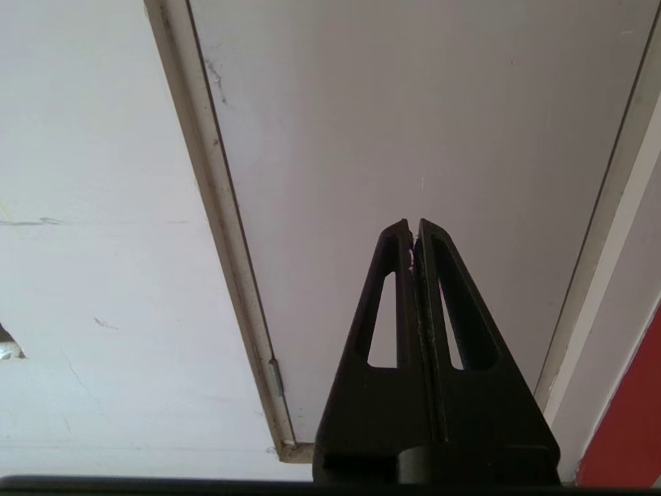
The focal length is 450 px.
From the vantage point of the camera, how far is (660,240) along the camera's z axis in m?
0.581

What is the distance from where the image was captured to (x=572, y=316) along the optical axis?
0.729m

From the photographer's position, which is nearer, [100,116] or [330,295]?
[100,116]

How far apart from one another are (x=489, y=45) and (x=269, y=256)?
1.407 ft

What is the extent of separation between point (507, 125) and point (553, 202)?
142 mm

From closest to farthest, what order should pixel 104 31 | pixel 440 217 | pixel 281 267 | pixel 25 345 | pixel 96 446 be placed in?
pixel 104 31 → pixel 440 217 → pixel 281 267 → pixel 25 345 → pixel 96 446

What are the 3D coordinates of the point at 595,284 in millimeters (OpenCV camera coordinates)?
(423, 59, 670)

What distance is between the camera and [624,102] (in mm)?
515

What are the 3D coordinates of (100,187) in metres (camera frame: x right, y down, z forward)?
(-0.307, -0.081, 0.634)

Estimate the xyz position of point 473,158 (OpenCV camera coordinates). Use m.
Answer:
(0.191, -0.119, 0.580)

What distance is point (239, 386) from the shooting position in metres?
0.885

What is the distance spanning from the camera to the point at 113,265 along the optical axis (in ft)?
2.363

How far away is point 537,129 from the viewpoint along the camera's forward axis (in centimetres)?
54.8

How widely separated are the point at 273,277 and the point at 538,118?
18.04 inches

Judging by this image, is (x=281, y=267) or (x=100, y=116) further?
(x=281, y=267)

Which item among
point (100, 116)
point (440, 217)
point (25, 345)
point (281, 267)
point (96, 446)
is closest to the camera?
point (100, 116)

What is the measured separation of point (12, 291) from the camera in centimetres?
77.9

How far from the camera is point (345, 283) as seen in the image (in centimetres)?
73.5

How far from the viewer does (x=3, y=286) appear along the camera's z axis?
0.774 meters

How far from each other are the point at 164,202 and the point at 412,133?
350mm

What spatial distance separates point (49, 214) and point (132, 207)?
0.127 meters

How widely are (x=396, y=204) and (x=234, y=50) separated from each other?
0.285 meters

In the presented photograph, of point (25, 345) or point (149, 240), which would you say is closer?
point (149, 240)
